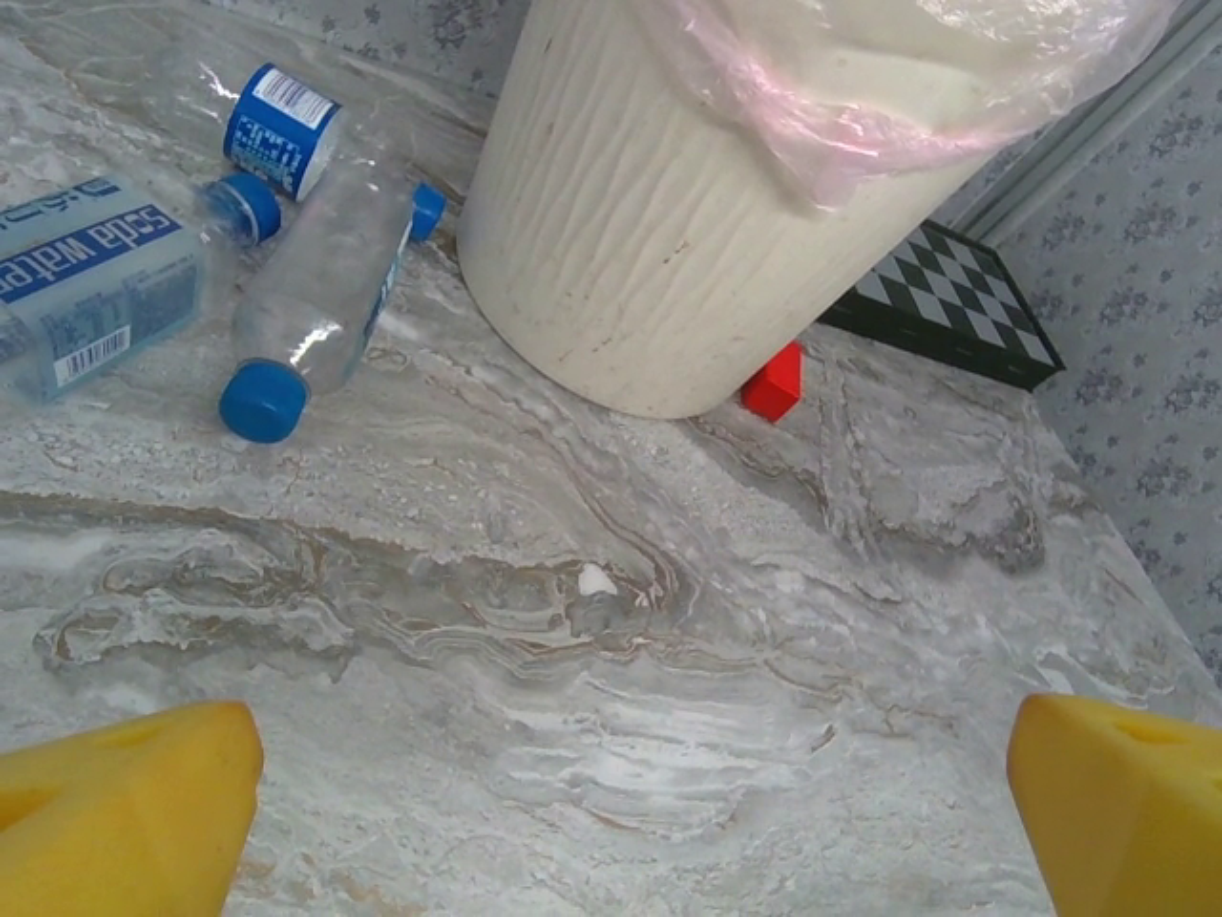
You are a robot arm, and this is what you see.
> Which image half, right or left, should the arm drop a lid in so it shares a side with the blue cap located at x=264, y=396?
left
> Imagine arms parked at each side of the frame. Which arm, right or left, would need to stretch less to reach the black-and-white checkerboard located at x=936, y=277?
right
